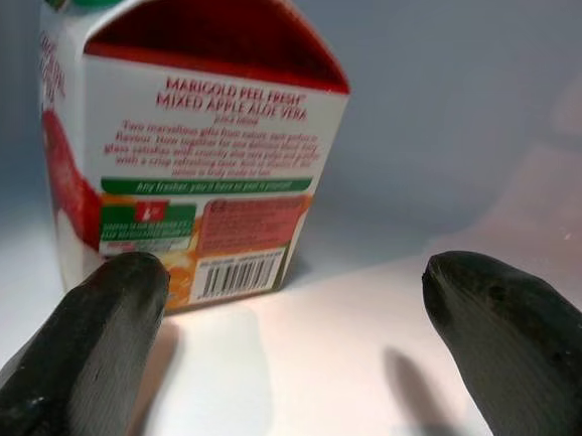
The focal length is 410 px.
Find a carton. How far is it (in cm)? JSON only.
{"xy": [191, 111], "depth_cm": 9.3}
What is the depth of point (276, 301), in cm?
14.8
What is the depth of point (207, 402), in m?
0.106
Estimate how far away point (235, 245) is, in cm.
12.6
